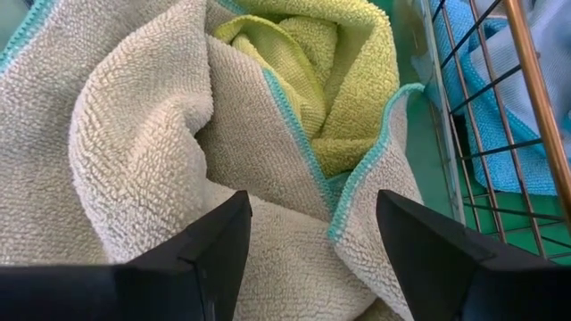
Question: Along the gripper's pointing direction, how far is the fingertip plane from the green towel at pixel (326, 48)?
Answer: 10.8 centimetres

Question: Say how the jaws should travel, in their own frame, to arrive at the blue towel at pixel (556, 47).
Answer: right by 14.9 centimetres, up by 5.9 centimetres and forward by 8.6 centimetres

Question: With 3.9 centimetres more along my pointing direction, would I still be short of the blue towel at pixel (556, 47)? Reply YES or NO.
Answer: YES

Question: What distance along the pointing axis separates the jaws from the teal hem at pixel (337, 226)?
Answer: 1.0 centimetres

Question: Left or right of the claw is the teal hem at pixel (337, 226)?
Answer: right

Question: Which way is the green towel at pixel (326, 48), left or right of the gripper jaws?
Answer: right

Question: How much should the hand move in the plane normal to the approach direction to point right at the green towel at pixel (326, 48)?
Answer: right by 1.7 centimetres and up by 5.8 centimetres

